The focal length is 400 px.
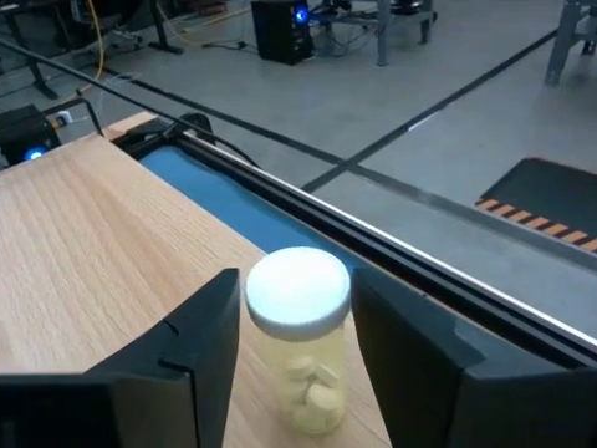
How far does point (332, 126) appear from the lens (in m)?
2.441

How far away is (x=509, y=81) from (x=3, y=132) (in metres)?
2.813

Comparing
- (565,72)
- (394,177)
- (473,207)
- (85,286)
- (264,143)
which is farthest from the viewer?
(565,72)

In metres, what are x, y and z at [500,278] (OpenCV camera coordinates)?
(0.683, 0.184, 1.430)

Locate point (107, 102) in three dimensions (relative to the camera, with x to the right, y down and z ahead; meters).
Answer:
(-1.568, -0.996, 3.193)

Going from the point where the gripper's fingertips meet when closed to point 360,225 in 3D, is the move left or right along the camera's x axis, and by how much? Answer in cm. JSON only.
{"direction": "right", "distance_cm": 5.9}

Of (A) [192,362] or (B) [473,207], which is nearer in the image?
(A) [192,362]

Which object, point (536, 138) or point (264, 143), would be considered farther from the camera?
point (264, 143)

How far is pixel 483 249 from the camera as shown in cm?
153.9

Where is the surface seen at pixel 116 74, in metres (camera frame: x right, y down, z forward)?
(-1.822, -1.499, 3.890)

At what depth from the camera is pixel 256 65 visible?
11.529 ft

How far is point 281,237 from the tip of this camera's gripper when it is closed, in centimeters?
32.7

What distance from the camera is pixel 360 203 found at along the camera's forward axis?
1.824 meters

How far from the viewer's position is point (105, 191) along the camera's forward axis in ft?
0.871

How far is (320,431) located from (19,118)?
7.028 feet

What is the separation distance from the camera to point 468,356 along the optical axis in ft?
0.213

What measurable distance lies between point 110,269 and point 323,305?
14.8 centimetres

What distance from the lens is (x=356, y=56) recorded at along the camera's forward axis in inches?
132.65

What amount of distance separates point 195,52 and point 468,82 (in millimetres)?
2734

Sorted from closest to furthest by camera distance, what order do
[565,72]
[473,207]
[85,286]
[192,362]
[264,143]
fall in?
[192,362]
[85,286]
[473,207]
[264,143]
[565,72]

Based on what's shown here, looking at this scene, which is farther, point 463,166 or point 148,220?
point 463,166

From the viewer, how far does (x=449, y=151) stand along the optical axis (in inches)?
81.96

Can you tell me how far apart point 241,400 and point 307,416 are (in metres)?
0.028

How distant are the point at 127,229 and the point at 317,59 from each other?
352.3 centimetres

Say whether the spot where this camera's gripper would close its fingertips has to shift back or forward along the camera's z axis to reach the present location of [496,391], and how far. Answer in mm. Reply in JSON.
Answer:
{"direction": "back", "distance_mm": 56}

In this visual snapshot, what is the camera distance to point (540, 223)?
162.3cm

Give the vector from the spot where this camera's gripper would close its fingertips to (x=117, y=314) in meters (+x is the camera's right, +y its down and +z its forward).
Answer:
(-0.084, 0.024, 0.069)
